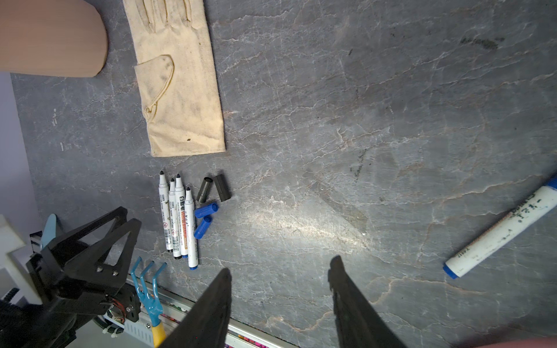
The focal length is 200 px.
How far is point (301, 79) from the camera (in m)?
0.216
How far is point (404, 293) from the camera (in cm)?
21.3
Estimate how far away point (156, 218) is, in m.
0.336
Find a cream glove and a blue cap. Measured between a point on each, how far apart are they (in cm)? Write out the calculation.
Cream glove: pixel (175, 68), depth ≈ 26.7 cm
Blue cap: pixel (206, 210), depth ≈ 27.8 cm
Gap in the image plane ≈ 18.9 cm
Depth gap = 27.8 - 26.7 = 1.1 cm
Total distance = √(gap in the image plane² + depth gap²) = √(18.9² + 1.1²) = 18.9 cm
